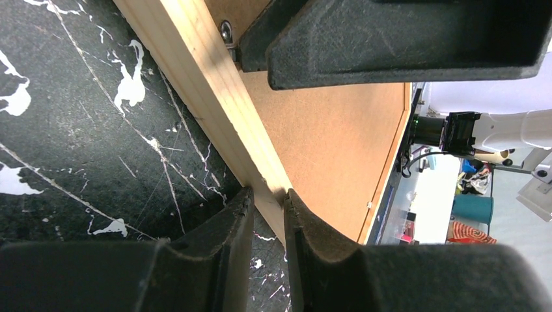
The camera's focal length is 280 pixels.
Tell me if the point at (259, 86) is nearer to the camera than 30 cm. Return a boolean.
True
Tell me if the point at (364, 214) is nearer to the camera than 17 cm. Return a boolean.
False
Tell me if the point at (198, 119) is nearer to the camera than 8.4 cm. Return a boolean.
False
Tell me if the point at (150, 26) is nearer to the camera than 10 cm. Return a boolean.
True
